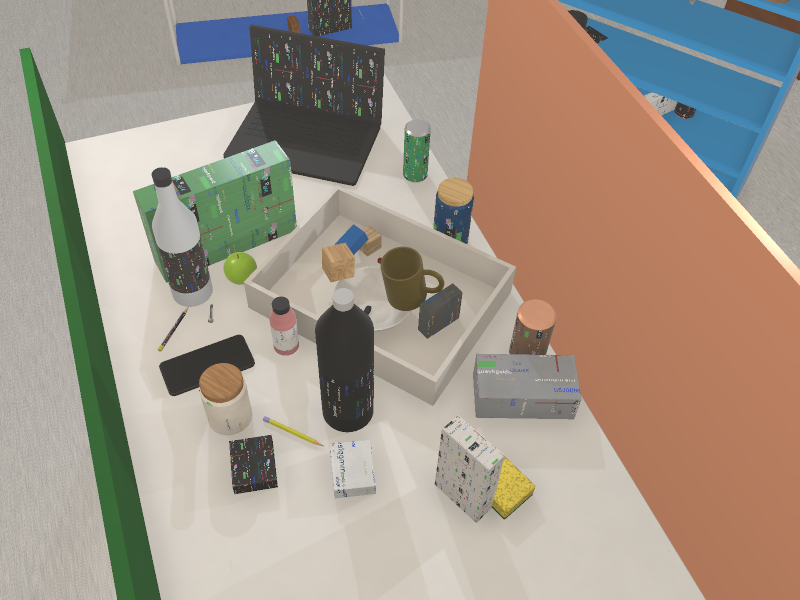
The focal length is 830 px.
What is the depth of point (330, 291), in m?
1.577
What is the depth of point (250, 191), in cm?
153.2
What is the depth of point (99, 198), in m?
1.719
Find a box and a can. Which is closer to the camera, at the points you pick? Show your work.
Box: pixel (253, 464), depth ≈ 132.2 cm
Can: pixel (416, 150), depth ≈ 169.8 cm
Depths: 132.2 < 169.8
Closer: box
